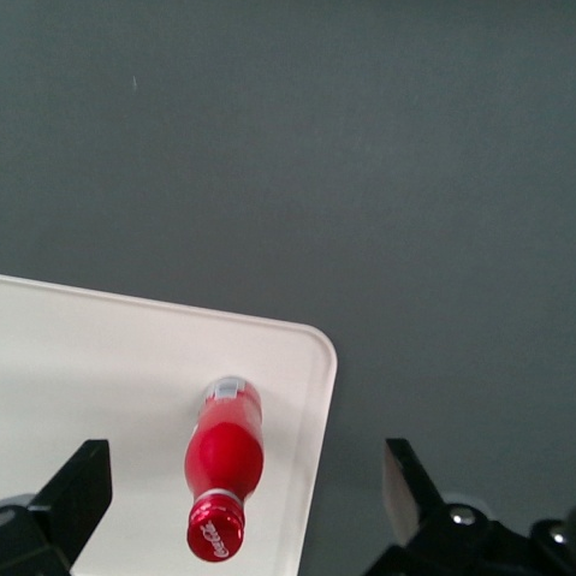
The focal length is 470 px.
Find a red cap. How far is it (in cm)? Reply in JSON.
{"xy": [215, 518], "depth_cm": 21.0}
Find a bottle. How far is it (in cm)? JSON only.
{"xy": [224, 456], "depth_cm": 25.1}
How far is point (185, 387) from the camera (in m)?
0.380
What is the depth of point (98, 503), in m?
0.133
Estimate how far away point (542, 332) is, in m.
0.396
